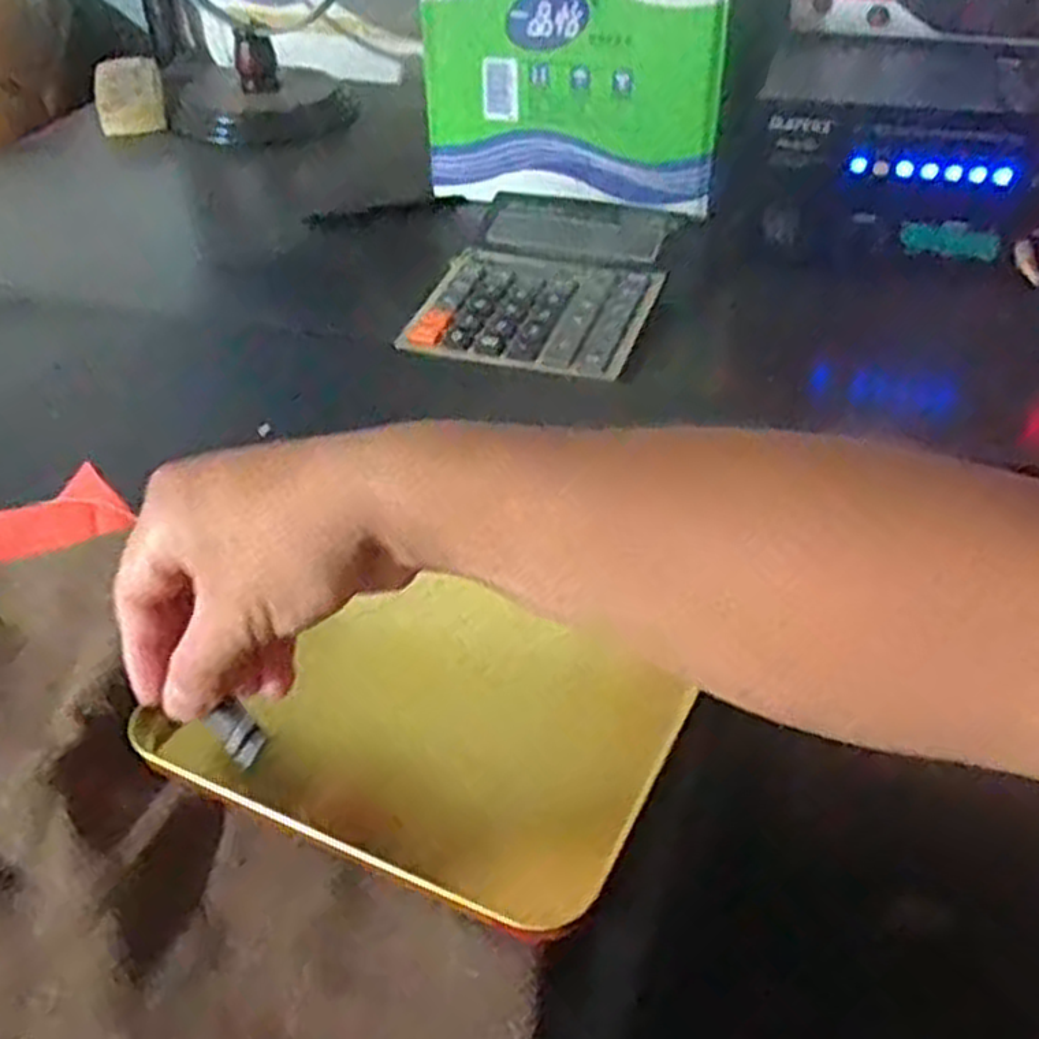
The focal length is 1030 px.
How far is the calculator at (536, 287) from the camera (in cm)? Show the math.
Edges: (395, 347), (678, 222)
Physical span ≈ 22.0 cm
Apparent span = √((678 - 395)² + (347 - 222)²) = 309 px
Distance from the camera = focal length × physical span / apparent span = 1030 × 22.0 / 309 = 73.3 cm
